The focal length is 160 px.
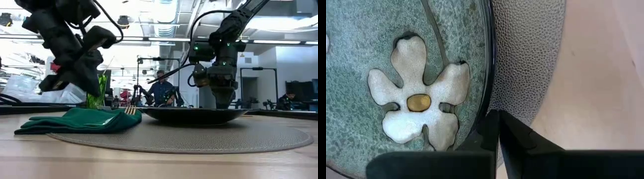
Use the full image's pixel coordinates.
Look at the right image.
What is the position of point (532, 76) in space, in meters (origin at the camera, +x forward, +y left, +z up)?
(0.104, -0.031, 0.009)

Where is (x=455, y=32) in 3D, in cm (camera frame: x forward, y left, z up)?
(10.5, 1.9, 3.7)

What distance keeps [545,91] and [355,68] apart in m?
0.14

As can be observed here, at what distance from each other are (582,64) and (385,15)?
13.2 cm

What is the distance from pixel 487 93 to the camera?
4.36 inches

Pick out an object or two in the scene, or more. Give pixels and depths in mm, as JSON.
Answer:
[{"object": "plate", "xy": [370, 44], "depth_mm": 118}, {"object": "placemat", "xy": [525, 59], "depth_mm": 101}]

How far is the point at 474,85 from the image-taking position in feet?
0.37

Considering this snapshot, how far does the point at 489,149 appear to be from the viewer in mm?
57

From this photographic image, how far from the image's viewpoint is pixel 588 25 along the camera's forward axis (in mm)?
90

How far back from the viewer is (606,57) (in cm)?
9.2

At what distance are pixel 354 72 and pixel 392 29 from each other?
0.165 feet

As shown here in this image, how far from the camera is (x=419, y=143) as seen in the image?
0.13 m

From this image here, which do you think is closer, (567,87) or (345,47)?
(567,87)

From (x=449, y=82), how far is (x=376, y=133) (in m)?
0.09

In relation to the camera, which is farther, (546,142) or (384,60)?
(384,60)

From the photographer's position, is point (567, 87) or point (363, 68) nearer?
point (567, 87)

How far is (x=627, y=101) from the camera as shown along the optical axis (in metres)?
0.09

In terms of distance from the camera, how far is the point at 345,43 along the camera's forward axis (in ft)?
0.40
